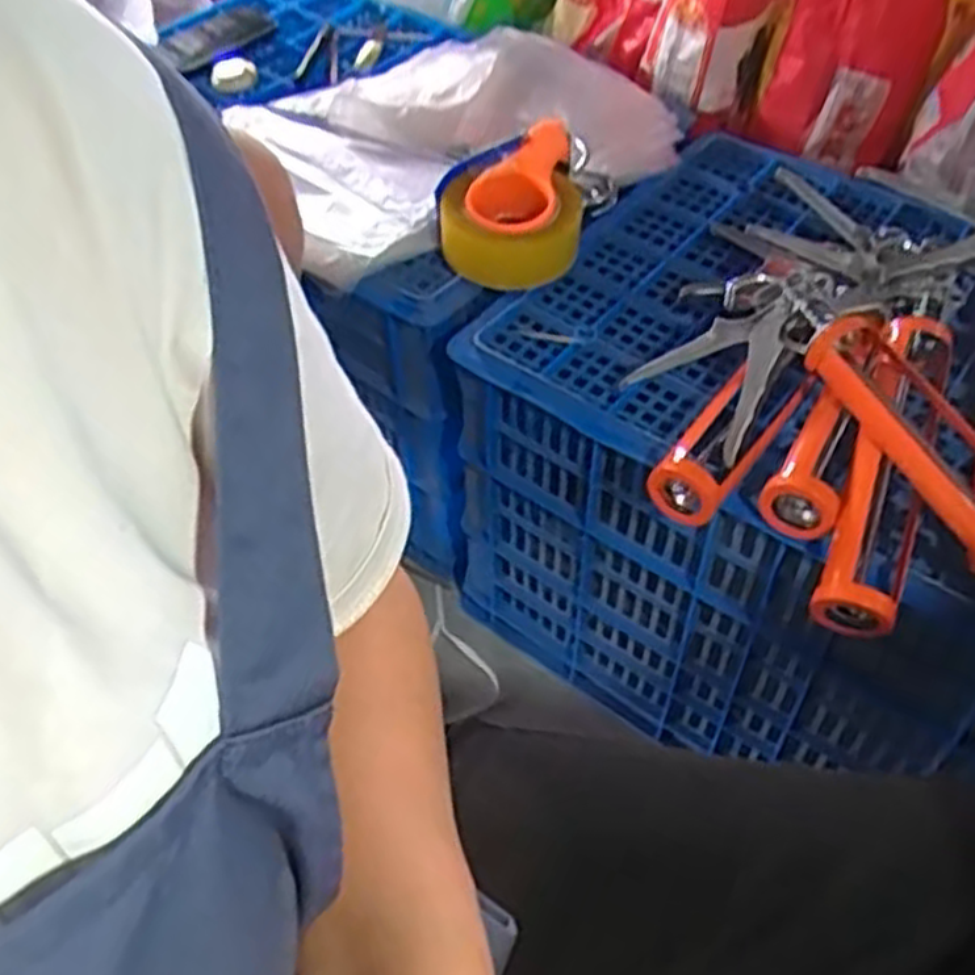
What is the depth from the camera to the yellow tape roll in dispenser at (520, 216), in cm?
91.4
